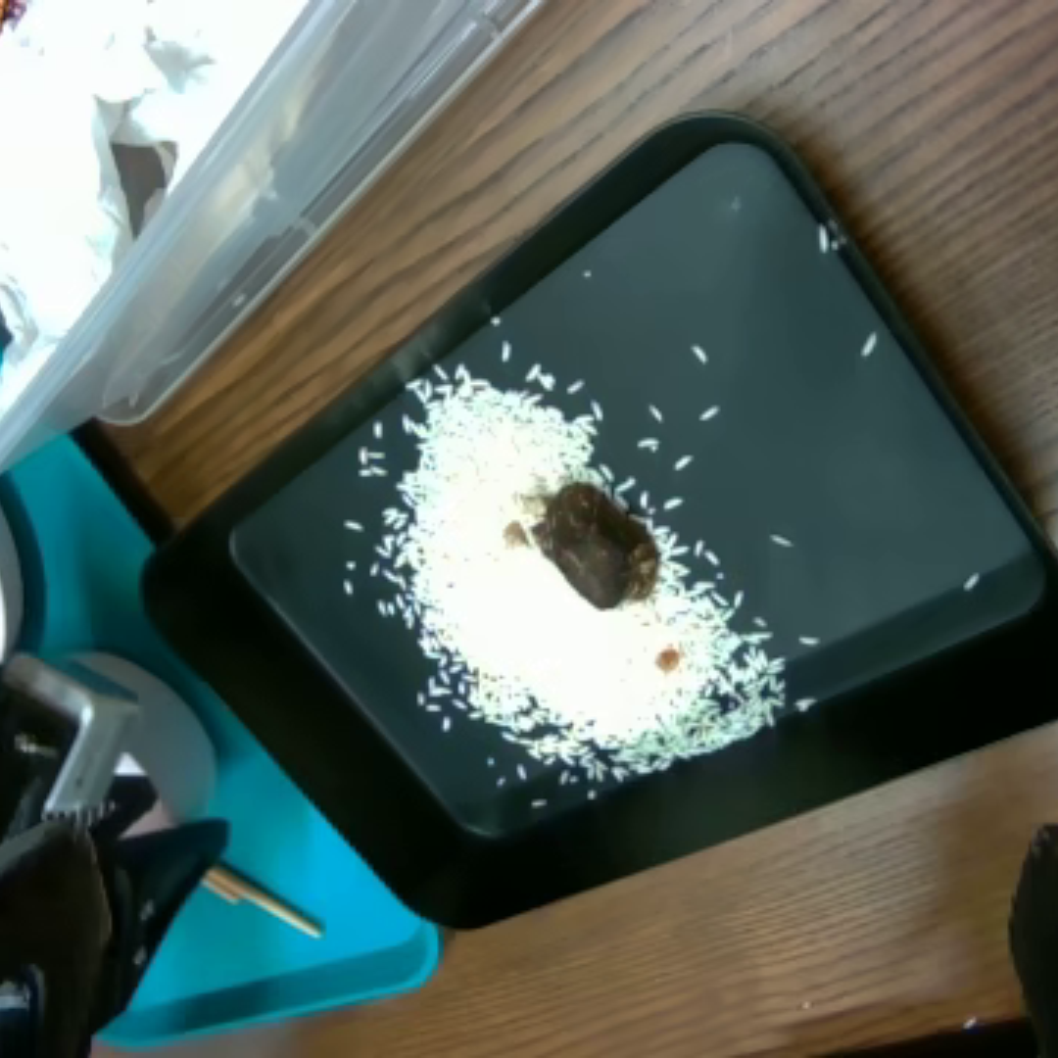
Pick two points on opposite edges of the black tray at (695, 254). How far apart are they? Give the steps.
Real span ~ 19.6 cm
Edge pixels: (432, 321), (763, 825)
Apparent span = sqrt((763 - 432)**2 + (825 - 321)**2) = 603 px
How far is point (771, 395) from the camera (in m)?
0.279
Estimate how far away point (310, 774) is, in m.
0.367
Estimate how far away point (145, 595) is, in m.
0.341
